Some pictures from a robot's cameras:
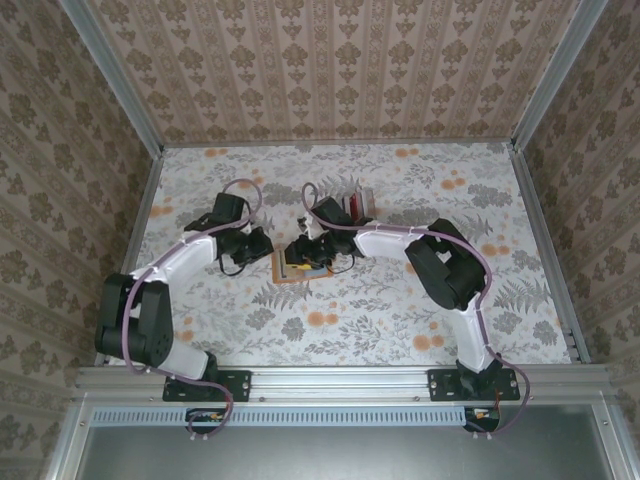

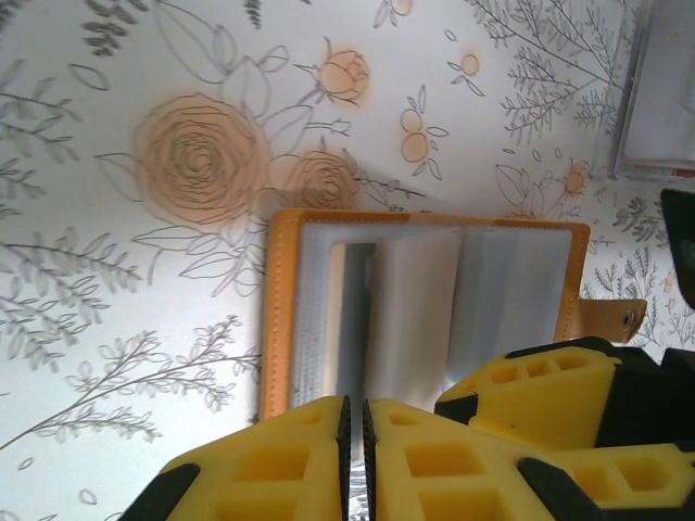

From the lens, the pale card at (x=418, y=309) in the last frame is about 16.7 cm away.
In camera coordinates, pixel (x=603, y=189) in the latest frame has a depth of 23.0 cm.
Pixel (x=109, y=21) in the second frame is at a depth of 11.2 cm.
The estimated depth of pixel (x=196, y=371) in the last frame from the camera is 14.3 cm.
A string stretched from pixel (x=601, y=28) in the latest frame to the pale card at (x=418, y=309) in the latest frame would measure 16.7 cm.
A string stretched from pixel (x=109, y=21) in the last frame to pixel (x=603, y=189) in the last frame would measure 23.6 cm.
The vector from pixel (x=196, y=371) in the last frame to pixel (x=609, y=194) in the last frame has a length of 22.9 cm.
